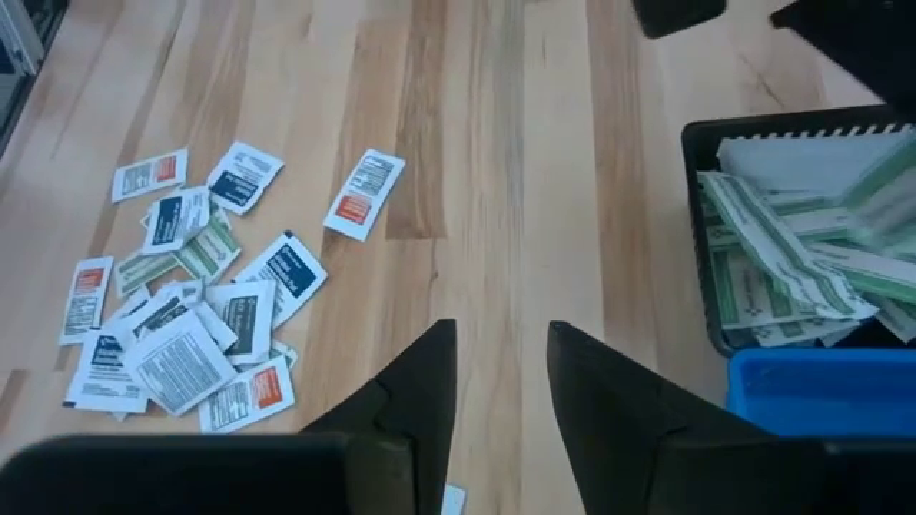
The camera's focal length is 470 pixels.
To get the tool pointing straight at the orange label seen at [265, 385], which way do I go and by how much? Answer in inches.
Left 5.0in, down 4.4in.
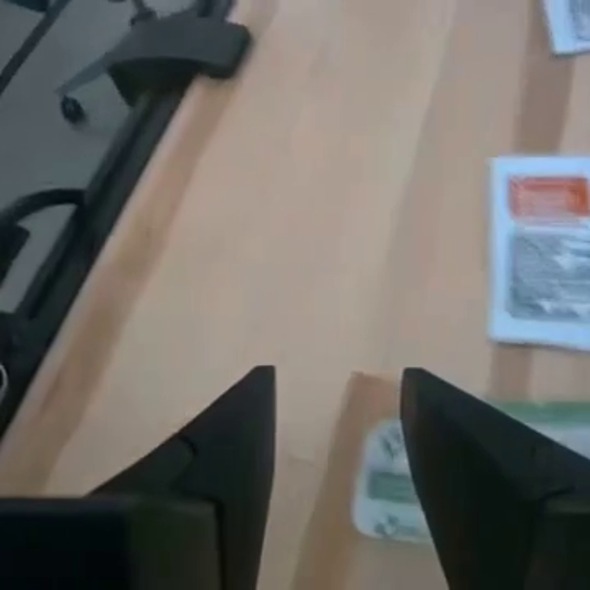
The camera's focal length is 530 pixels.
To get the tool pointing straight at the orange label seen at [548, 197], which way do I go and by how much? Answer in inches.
Right 2.5in, up 1.1in.
